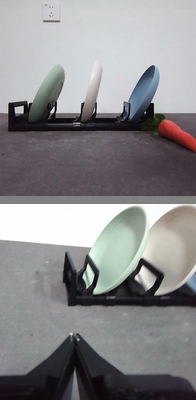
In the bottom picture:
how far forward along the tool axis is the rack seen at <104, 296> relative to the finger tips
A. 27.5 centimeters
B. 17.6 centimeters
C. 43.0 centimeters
A. 27.5 centimeters
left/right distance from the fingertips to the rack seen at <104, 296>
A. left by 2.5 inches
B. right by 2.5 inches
B. right by 2.5 inches
